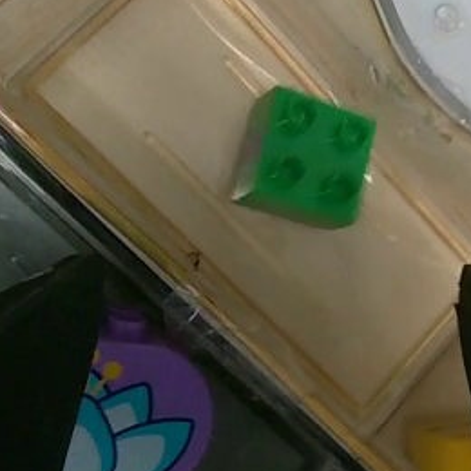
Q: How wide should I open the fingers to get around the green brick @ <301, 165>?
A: Looks like 35 mm.
